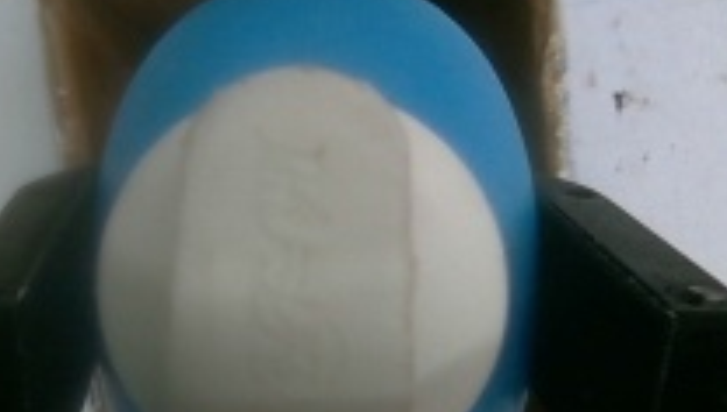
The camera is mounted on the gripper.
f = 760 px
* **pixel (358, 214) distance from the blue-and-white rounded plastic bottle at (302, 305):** 1.0 cm
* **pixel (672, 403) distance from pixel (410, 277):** 2.8 cm
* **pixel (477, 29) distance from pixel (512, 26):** 2.2 cm
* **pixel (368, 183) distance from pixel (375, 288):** 1.0 cm
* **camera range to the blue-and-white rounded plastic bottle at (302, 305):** 7.3 cm
